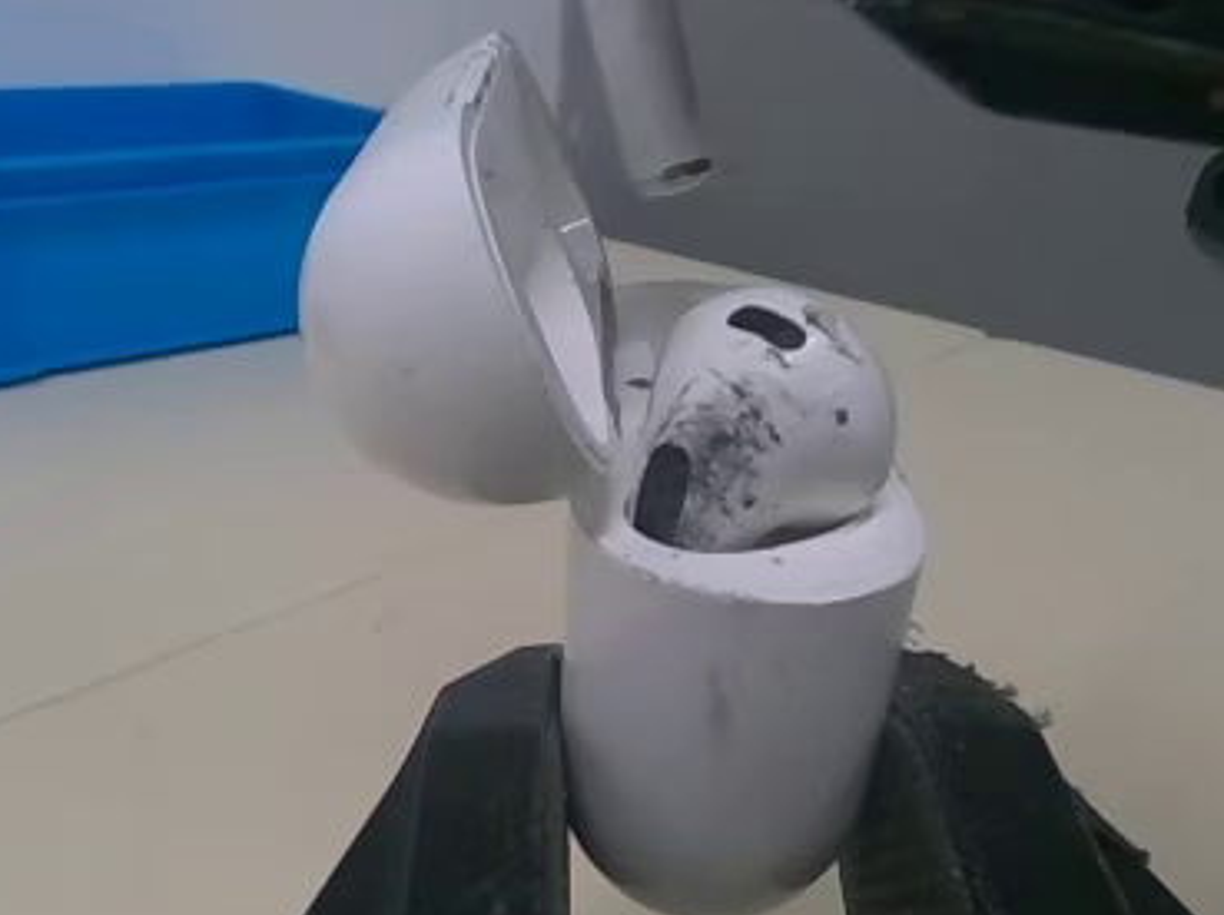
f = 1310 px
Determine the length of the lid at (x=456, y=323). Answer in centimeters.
2.6
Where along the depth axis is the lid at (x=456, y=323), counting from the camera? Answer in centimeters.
6.5
